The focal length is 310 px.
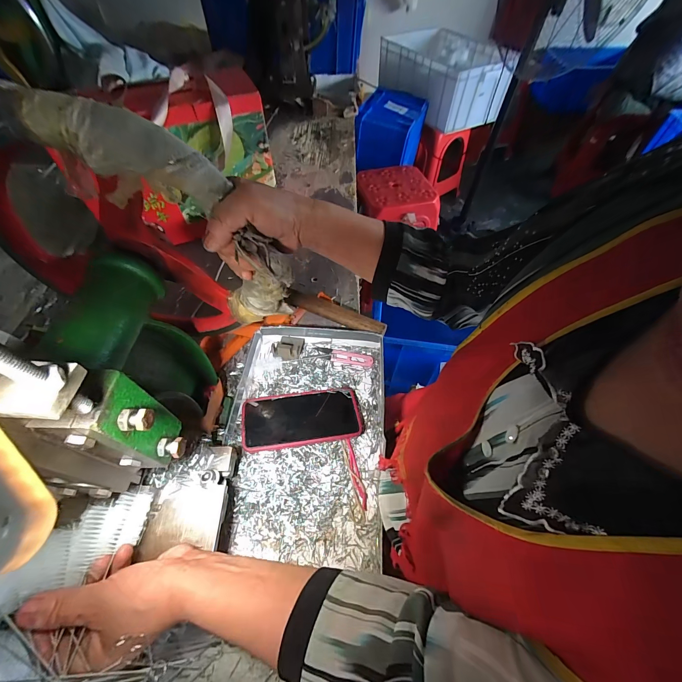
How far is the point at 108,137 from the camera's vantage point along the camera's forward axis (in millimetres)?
216

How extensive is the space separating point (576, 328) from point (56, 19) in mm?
1560

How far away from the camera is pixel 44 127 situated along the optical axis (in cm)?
21.0

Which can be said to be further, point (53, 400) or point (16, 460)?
point (53, 400)

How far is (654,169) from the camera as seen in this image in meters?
0.208

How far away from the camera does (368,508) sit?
1.284 feet

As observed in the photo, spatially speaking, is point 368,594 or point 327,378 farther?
point 327,378

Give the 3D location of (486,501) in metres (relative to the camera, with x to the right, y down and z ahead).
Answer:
(0.101, 0.111, 0.215)

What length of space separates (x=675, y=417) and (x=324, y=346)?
1.421ft

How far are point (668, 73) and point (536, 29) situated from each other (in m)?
1.042

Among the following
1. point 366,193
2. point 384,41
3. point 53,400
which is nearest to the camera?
point 53,400

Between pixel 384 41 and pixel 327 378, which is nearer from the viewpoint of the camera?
pixel 327 378

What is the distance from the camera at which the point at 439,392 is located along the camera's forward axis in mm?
329

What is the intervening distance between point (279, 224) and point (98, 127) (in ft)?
0.447

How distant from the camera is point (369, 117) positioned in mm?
1261

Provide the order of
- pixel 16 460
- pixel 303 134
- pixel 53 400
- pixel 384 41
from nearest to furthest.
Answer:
pixel 16 460 → pixel 53 400 → pixel 303 134 → pixel 384 41

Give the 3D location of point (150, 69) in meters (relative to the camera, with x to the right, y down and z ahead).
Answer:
(-0.634, -0.906, 1.033)

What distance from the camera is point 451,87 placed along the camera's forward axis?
1379mm

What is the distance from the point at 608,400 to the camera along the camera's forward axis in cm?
16.5

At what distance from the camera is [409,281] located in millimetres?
362

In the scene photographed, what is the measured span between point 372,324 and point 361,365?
2.94 inches

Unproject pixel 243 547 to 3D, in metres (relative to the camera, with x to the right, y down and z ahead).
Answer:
(-0.114, 0.242, 0.363)

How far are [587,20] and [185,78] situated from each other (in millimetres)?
1235
